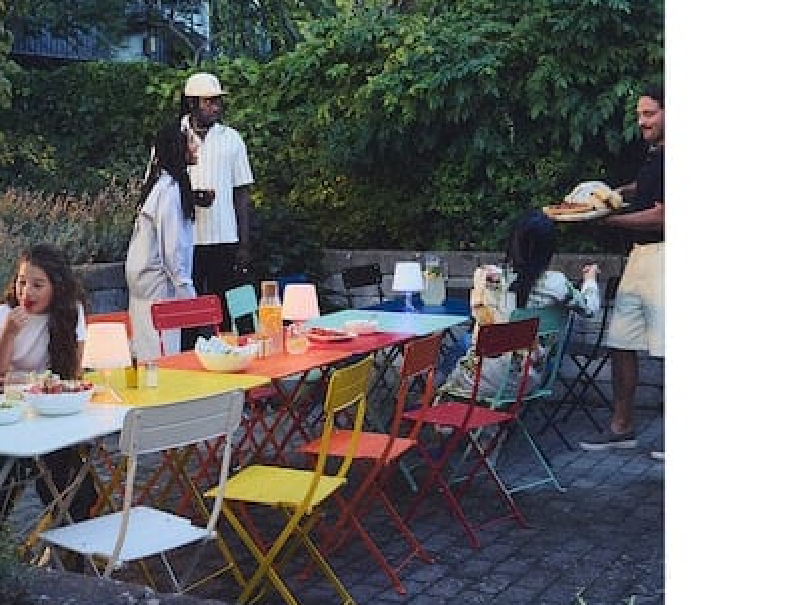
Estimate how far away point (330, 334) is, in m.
5.652
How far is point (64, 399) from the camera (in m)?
4.121
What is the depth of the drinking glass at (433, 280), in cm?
644.1
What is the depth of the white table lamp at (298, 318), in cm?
583.6
